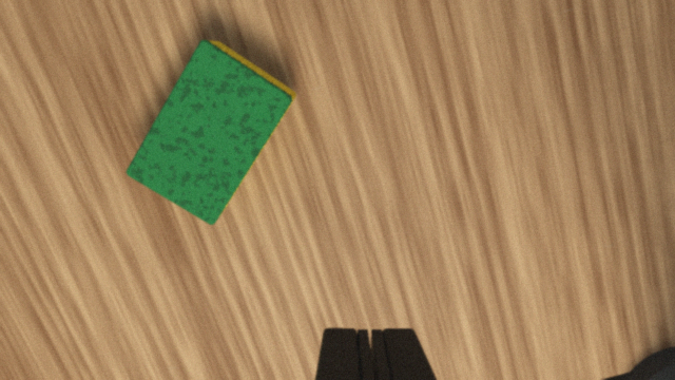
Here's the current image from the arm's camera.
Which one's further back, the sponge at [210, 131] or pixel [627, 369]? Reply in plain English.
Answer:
Pixel [627, 369] lies farther out.
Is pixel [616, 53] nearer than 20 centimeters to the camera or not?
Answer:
nope
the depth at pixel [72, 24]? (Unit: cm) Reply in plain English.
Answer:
The camera is 31.8 centimeters from pixel [72, 24].
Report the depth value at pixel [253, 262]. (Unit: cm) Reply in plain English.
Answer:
I'd say 36.2 centimeters.
